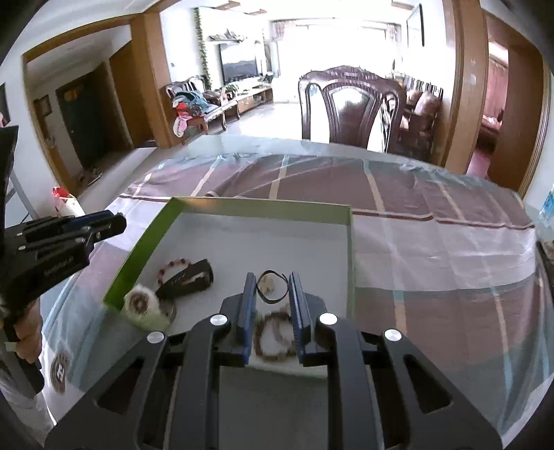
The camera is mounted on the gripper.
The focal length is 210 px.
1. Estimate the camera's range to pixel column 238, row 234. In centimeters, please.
The camera is 34.2 cm from pixel column 238, row 234.
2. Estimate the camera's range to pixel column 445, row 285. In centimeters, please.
The camera is 23.1 cm from pixel column 445, row 285.
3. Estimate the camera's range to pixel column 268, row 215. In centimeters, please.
The camera is 30.4 cm from pixel column 268, row 215.
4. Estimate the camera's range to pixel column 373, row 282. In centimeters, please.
The camera is 26.0 cm from pixel column 373, row 282.
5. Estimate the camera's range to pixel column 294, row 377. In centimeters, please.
The camera is 18.6 cm from pixel column 294, row 377.
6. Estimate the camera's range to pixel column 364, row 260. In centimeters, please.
The camera is 28.8 cm from pixel column 364, row 260.
